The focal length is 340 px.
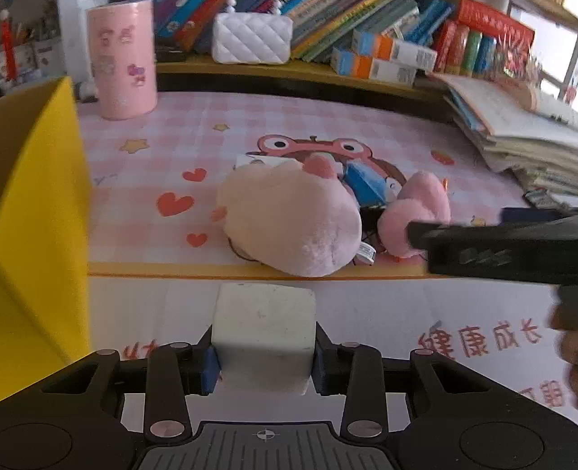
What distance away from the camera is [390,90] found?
0.528m

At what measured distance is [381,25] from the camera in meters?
0.504

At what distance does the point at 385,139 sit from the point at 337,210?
287mm

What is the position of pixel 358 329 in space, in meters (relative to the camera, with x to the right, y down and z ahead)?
(0.048, 0.064, 0.222)

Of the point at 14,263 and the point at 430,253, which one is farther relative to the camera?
the point at 430,253

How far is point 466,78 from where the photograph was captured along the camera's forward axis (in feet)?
1.527

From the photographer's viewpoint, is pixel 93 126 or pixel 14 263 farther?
pixel 93 126

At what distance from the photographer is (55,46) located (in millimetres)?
505

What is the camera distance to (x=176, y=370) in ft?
0.264

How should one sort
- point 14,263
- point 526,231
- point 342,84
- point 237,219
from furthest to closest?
point 342,84, point 237,219, point 526,231, point 14,263

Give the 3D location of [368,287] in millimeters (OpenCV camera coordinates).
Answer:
(61, 39, 250)

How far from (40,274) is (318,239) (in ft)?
0.498

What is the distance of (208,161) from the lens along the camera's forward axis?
1.124 ft

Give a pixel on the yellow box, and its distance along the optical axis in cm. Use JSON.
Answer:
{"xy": [36, 226], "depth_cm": 12.9}

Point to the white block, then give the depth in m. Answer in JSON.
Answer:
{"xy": [264, 337], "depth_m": 0.113}

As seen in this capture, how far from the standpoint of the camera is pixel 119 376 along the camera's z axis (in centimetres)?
8.0

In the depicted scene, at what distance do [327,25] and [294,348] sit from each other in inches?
22.22

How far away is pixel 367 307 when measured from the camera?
236 millimetres

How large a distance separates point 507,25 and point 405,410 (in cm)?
74.7
